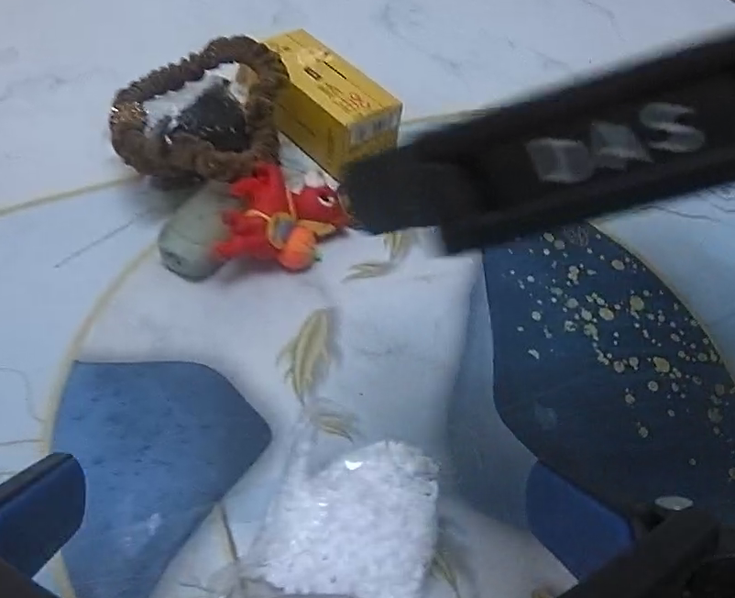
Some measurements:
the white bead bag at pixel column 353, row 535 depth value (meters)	0.167
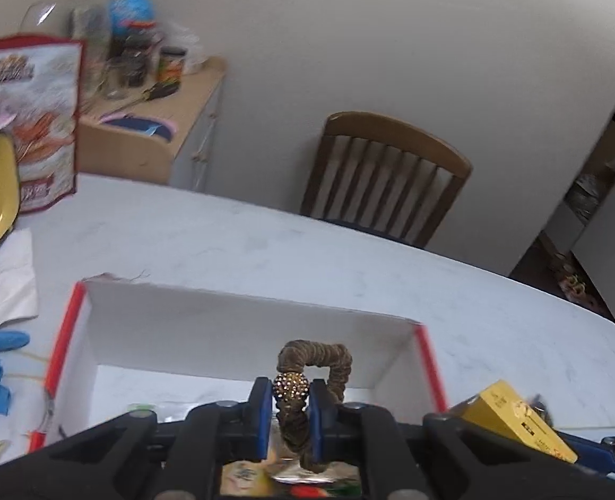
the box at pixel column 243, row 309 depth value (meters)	0.293
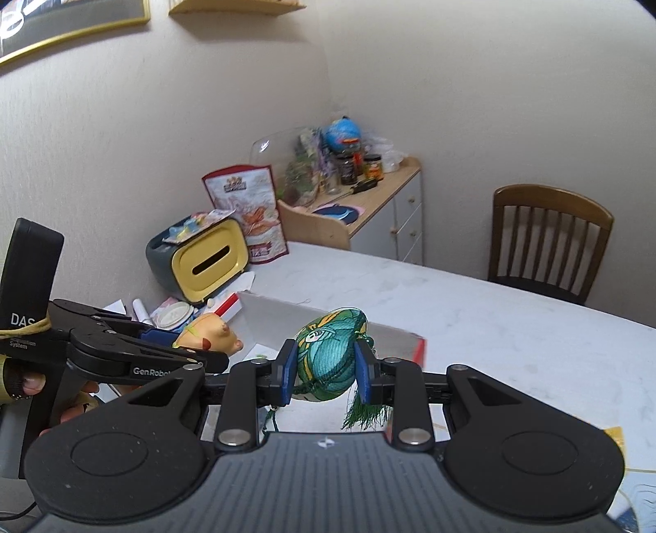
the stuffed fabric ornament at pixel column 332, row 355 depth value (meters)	0.129
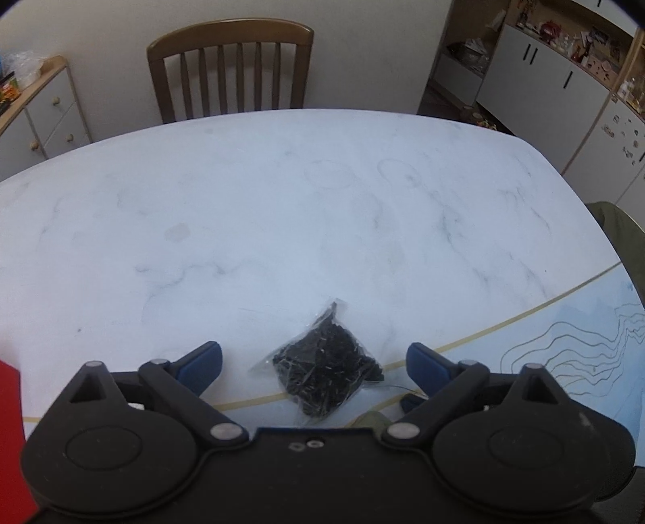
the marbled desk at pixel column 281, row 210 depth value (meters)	0.230
